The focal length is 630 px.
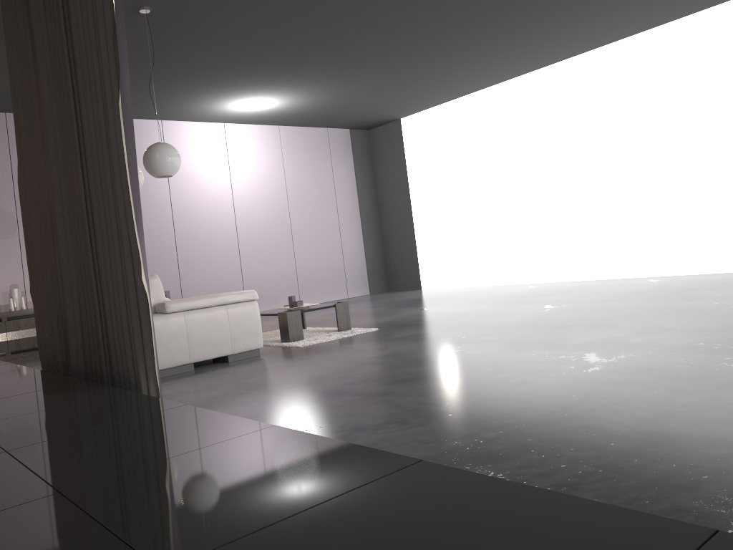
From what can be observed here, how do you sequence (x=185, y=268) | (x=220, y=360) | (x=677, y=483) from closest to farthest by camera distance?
1. (x=677, y=483)
2. (x=220, y=360)
3. (x=185, y=268)

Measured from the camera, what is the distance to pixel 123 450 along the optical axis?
4.96 ft

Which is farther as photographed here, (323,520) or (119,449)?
(119,449)

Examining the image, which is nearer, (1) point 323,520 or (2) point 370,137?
(1) point 323,520

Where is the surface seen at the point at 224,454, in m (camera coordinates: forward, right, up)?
(1.37, -0.31, -0.46)

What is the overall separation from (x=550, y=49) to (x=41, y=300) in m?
6.60

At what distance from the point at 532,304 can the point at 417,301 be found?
2274 millimetres

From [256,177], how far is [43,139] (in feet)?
21.5

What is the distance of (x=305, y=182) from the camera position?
10.7 m

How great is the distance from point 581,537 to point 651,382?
7.06 feet

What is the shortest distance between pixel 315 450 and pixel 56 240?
2693mm

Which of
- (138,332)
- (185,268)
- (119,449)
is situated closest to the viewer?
(119,449)

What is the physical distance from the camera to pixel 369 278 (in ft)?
37.4

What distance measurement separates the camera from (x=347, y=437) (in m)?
2.46

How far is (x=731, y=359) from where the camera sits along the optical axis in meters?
2.96

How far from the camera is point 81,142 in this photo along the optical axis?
10.1 feet

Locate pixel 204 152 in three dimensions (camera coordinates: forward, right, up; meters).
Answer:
(9.54, -2.44, 1.37)

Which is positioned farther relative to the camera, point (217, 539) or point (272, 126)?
point (272, 126)

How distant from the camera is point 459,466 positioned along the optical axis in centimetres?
198

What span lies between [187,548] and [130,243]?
1.86 metres

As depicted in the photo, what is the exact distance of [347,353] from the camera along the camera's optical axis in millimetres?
4644

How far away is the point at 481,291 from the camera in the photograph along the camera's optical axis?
8885 millimetres

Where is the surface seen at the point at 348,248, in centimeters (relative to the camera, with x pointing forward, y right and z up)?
(1114, -32, -8)
